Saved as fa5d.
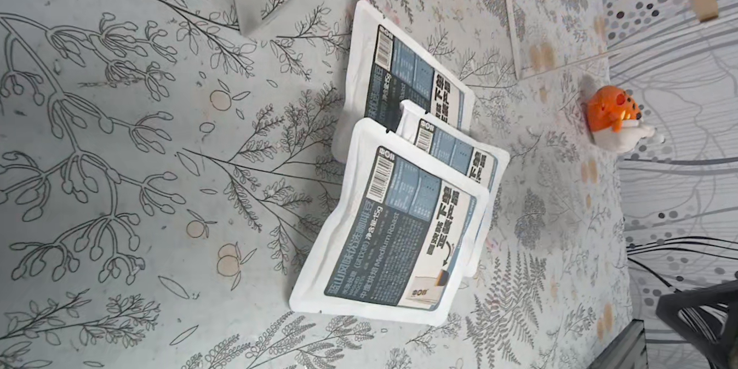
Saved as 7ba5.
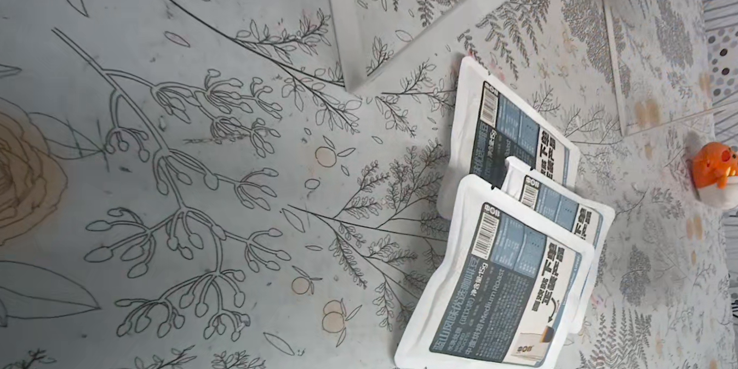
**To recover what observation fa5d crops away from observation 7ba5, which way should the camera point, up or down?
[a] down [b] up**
[b]

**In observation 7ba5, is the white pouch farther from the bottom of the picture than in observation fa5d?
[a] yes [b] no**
[b]

